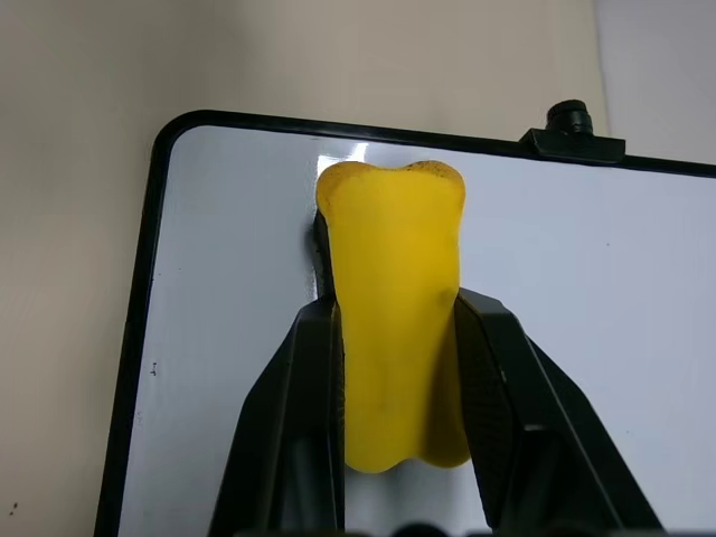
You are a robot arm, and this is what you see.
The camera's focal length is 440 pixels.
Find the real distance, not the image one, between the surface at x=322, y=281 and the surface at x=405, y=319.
It comes to 25 mm.
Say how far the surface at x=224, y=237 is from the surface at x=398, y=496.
It's about 72 mm.
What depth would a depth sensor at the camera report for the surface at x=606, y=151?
Looks like 133 mm.
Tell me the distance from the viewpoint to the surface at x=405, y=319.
91 mm or so.
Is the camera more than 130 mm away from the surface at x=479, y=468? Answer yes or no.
No
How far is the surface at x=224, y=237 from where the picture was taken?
The depth is 107 mm.
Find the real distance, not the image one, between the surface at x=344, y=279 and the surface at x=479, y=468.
About 44 mm apart.
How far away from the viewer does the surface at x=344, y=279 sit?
About 94 mm from the camera.
